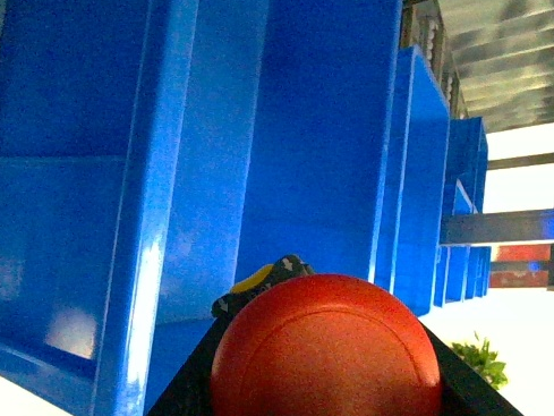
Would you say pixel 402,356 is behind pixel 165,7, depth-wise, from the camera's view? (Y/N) N
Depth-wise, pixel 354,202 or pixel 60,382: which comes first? pixel 60,382
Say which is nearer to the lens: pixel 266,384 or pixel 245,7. pixel 266,384
